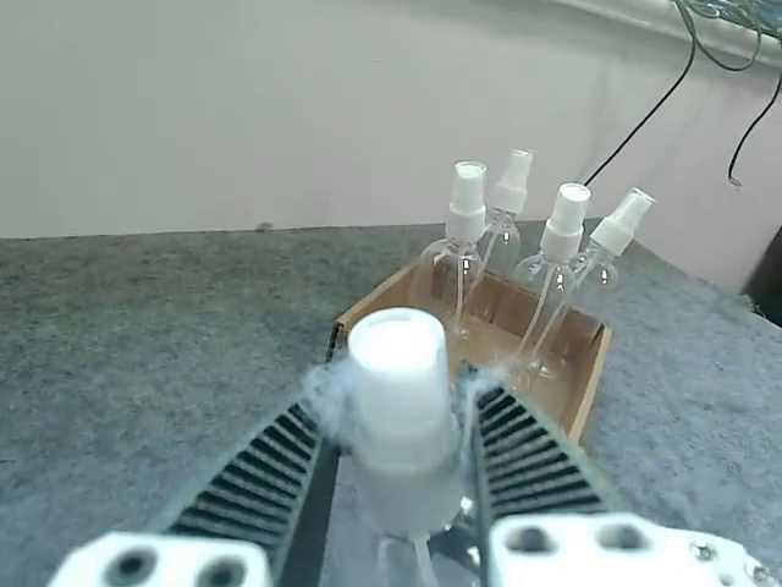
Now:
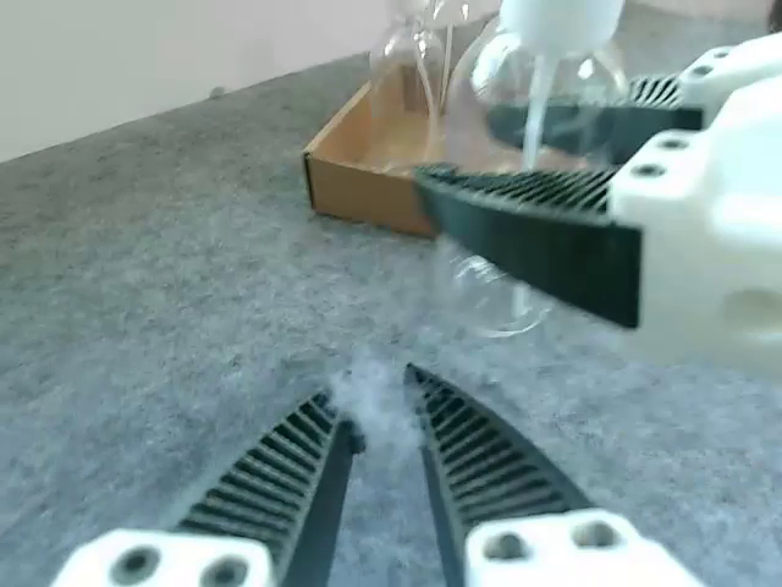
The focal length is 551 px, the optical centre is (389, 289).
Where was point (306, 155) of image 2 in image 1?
[338, 325]
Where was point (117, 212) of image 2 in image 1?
[143, 320]
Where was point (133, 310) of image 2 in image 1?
[131, 430]
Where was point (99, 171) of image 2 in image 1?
[137, 274]
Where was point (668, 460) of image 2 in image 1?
out of view
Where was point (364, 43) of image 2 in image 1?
[406, 222]
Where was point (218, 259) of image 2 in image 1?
[225, 398]
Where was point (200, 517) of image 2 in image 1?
on the gripper
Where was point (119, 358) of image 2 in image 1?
[102, 482]
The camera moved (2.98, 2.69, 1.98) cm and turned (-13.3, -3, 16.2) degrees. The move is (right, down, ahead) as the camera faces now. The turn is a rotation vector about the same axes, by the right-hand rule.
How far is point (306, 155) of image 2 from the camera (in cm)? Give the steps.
In image 1: (338, 325)
Lens distortion: small
Corrected for the turn = (338, 325) rotated by (13.3, 3, -16.2) degrees = (360, 207)
Parallax in x = 360 - 306 = 54 px
Pixels from centre = 360 - 389 = -29 px
Depth = (focal length * move right - pixels from centre * move ahead) / parallax = (551 * 2.98 - (-29) * 1.98) / 54 = (1641.98 - (-57.42)) / 54 = 1699.4 / 54 = 31.5 cm
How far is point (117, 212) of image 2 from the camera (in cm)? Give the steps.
In image 1: (143, 320)
Lens distortion: small
Corrected for the turn = (143, 320) rotated by (13.3, 3, -16.2) degrees = (177, 256)
Parallax in x = 177 - 117 = 60 px
Pixels from centre = 177 - 389 = -212 px
Depth = (focal length * move right - pixels from centre * move ahead) / parallax = (551 * 2.98 - (-212) * 1.98) / 60 = (1641.98 - (-419.76)) / 60 = 2061.74 / 60 = 34.4 cm
